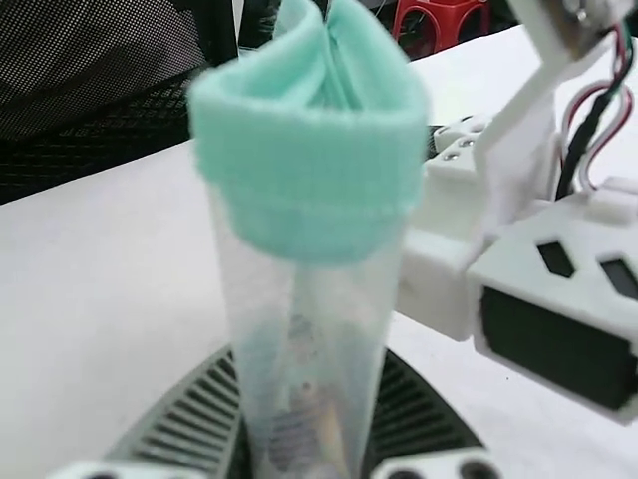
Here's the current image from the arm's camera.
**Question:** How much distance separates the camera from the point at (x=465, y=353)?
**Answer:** 0.258 m

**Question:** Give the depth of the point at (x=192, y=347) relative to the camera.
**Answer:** 0.262 m

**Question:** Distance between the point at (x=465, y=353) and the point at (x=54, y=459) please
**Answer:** 0.222 m

